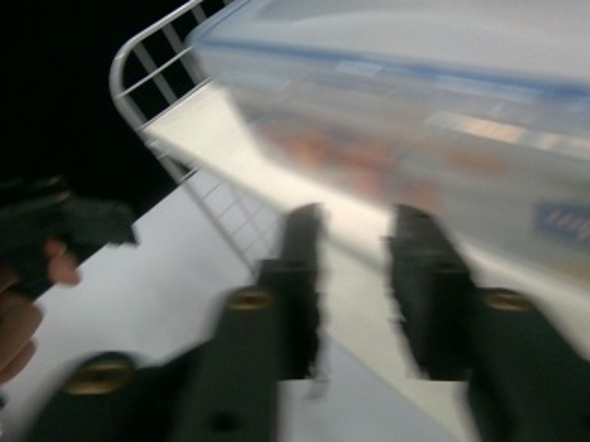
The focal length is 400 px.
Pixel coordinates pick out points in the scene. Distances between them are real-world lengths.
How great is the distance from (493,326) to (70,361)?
47.7 centimetres

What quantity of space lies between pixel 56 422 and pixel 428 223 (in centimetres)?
7.8

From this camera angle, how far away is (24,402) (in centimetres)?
42.0

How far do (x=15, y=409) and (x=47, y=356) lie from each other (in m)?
0.055

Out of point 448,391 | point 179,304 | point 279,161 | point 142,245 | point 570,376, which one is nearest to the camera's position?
point 570,376

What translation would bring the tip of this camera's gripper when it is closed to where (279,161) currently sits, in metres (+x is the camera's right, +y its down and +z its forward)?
(-0.023, -0.037, 0.095)

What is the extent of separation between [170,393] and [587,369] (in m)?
0.063

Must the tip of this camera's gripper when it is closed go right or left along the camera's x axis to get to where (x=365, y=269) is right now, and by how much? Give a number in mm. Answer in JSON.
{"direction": "right", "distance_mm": 51}

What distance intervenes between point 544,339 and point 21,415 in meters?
0.497

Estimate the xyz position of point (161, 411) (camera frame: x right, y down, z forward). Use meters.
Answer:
(-0.021, 0.029, 0.063)

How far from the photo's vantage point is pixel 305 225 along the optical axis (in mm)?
95

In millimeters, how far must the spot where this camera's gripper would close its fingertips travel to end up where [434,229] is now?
28

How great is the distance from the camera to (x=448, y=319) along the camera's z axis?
76 millimetres

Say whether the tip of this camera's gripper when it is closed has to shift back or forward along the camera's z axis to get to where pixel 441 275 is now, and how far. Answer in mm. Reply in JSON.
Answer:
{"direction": "back", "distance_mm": 39}

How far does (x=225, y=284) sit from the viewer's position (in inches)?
16.99

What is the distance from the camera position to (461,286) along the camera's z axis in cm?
7.4

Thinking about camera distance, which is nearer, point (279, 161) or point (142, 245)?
point (279, 161)

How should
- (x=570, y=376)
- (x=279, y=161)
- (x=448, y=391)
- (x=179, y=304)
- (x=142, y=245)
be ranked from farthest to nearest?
1. (x=142, y=245)
2. (x=179, y=304)
3. (x=448, y=391)
4. (x=279, y=161)
5. (x=570, y=376)

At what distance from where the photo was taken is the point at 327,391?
0.320 metres

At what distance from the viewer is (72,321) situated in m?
0.475

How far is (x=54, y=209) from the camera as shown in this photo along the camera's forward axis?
21.8 centimetres

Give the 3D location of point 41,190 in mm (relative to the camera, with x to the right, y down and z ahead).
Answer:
(-143, -17, 233)

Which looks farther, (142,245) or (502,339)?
(142,245)

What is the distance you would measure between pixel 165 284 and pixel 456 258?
0.431m

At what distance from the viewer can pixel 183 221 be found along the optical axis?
52.6 centimetres

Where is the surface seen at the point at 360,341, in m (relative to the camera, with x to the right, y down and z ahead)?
(0.054, 0.098, 0.324)

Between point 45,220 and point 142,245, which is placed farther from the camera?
point 142,245
